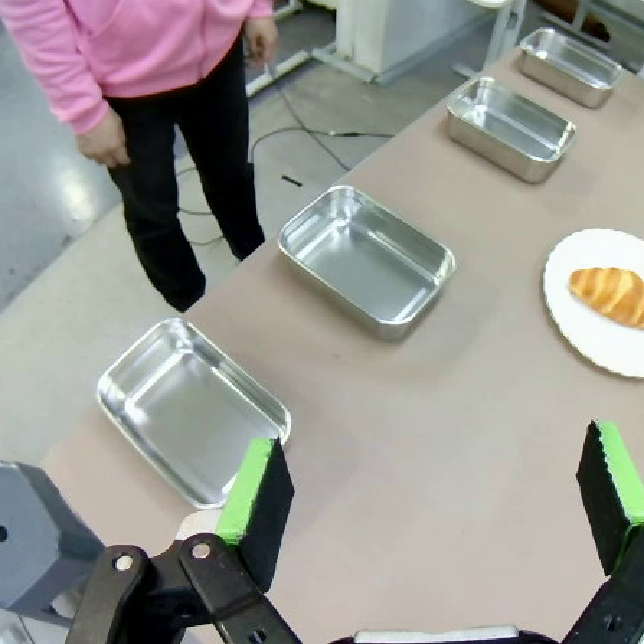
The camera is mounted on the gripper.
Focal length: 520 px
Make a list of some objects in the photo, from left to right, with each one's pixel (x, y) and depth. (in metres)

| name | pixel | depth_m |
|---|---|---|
| rectangular metal tray | [179, 399] | 0.520 |
| rectangular metal tray | [378, 267] | 0.631 |
| rectangular metal tray | [519, 136] | 0.793 |
| rectangular metal tray | [575, 69] | 0.920 |

